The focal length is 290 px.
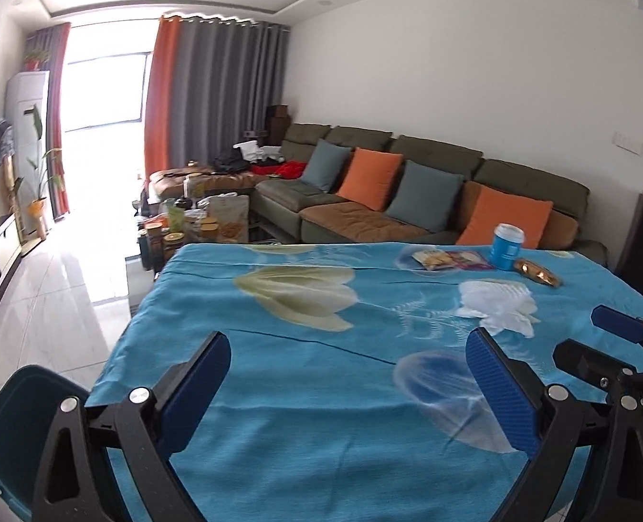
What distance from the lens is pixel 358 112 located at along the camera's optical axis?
2.50 meters

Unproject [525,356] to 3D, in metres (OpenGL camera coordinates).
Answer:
(0.227, -0.111, -0.259)

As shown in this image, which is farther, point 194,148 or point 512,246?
point 194,148

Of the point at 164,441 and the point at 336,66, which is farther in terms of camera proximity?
the point at 336,66

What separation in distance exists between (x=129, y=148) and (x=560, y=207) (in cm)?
429.6

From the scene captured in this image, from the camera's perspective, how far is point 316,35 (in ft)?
9.00

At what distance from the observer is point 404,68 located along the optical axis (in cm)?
199.0

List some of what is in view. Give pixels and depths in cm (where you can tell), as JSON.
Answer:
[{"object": "teal bin", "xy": [11, 428]}, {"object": "blue paper cup", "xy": [506, 247], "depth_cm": 45.0}, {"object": "cluttered coffee table", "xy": [192, 223], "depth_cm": 111.7}, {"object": "crumpled white tissue", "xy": [498, 307], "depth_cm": 27.5}, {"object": "golden wrapper", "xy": [538, 273], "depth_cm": 42.6}, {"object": "green sofa", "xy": [440, 166], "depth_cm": 169.3}]

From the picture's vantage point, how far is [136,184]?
3185 mm

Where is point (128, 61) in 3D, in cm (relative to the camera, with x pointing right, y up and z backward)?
(-246.1, 237.8, -236.9)

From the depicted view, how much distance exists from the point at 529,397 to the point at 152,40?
4142mm

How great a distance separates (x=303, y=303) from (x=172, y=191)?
82.05 inches

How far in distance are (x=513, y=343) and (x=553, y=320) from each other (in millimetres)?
114

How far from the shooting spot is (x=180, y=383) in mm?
76

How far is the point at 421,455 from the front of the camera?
0.17m

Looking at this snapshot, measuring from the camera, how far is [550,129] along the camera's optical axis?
1230 millimetres

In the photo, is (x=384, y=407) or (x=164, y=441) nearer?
(x=164, y=441)

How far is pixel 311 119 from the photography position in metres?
3.09
